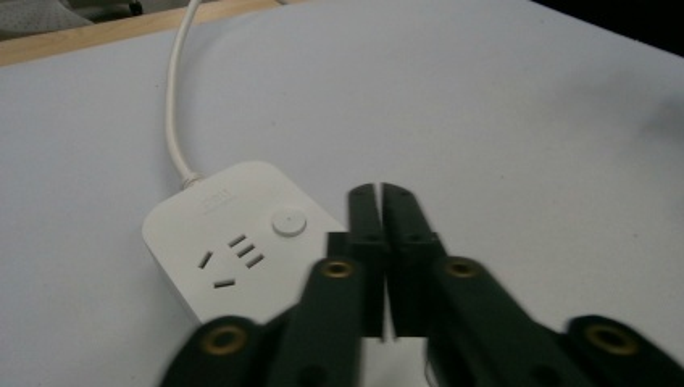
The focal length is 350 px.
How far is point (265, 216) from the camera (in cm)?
15.4
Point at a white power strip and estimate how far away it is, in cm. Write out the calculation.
Location: (236, 233)
Edge pixels: (174, 288), (309, 199)
Size in pixels = sqrt((309 - 174)^2 + (288 - 199)^2) = 162 px
True size: about 6.6 cm
Distance = focal length * true size / size in pixels = 350 * 6.6 / 162 = 14.3 cm
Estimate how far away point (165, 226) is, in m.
0.146
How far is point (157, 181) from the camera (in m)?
0.201
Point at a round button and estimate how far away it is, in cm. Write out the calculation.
Location: (287, 221)
Edge pixels: (273, 222), (305, 222)
Size in pixels = 305 - 273 = 32 px
True size: about 1.4 cm
Distance = focal length * true size / size in pixels = 350 * 1.4 / 32 = 15.3 cm
